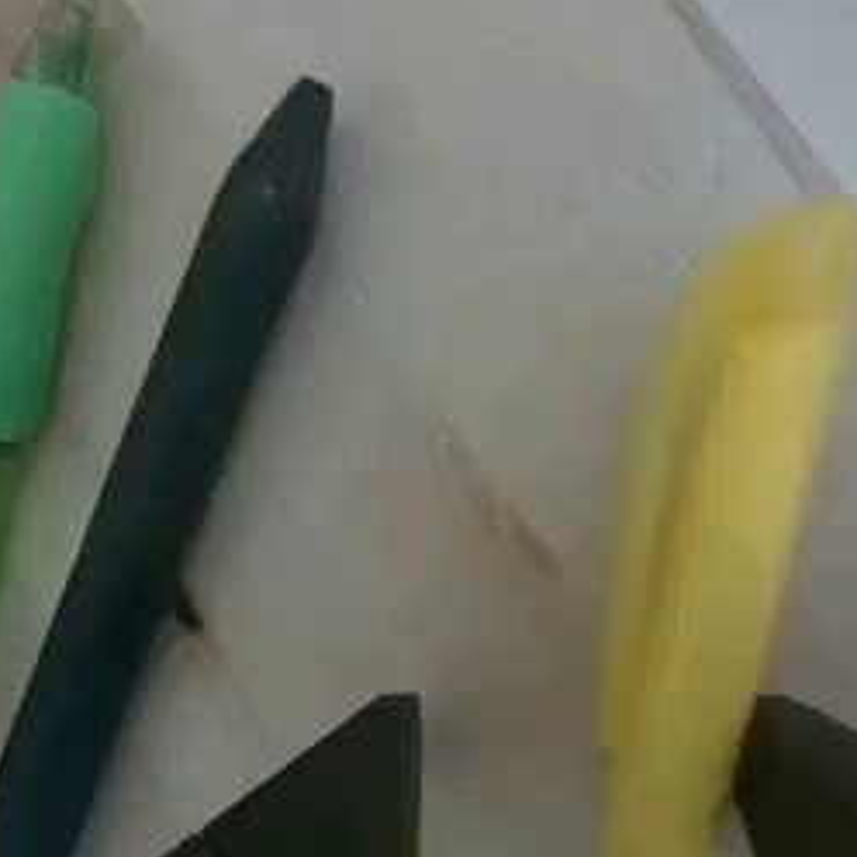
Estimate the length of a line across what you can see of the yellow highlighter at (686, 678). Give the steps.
Real size ≈ 1.4 cm
Edges: (606, 656), (752, 697)
Apparent size = √((752 - 606)² + (697 - 656)²) = 152 px
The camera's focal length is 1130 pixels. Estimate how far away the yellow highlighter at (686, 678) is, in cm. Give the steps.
Distance from the camera = focal length · real size / apparent size = 1130 · 1.4 / 152 = 10.4 cm
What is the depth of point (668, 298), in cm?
10.8
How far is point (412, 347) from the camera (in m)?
0.11
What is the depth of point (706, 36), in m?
0.11
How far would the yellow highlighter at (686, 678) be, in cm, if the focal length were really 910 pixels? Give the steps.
Distance from the camera = focal length · real size / apparent size = 910 · 1.4 / 152 = 8.4 cm
